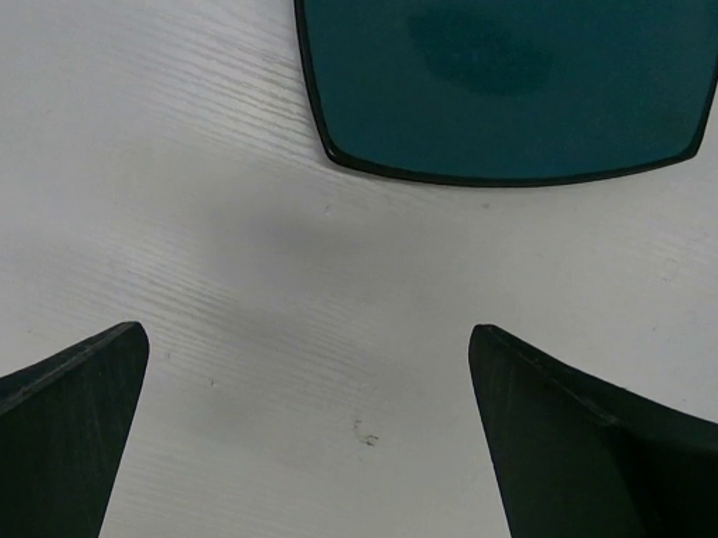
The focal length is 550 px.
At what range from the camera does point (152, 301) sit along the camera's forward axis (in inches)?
9.94

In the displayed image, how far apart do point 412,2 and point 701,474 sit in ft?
0.701

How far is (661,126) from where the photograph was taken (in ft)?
0.810

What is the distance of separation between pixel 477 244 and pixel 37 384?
210mm

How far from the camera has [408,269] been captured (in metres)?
0.265

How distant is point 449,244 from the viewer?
26.6cm

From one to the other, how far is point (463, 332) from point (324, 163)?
0.352ft

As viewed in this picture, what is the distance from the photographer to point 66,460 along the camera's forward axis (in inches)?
3.98

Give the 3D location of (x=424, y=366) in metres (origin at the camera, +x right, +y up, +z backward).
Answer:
(0.032, -0.049, -0.276)

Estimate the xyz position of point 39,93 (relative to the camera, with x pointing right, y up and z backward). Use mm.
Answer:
(-139, 77, -230)

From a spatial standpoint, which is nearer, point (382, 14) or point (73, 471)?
point (73, 471)

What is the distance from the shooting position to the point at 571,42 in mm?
237

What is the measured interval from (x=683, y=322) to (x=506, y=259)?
0.336 ft

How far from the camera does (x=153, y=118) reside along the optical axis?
238 millimetres

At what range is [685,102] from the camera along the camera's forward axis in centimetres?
24.6

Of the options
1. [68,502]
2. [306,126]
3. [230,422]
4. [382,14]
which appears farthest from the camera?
[230,422]

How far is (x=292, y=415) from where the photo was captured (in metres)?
0.272

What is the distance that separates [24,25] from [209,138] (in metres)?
0.090

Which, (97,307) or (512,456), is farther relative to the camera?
(97,307)

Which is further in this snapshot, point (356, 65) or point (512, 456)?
point (356, 65)

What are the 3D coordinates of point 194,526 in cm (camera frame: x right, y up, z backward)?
(-8.5, -13.3, -27.6)

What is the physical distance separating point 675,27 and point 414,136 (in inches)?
4.76

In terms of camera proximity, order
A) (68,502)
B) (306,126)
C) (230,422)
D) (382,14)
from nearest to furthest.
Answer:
(68,502), (382,14), (306,126), (230,422)
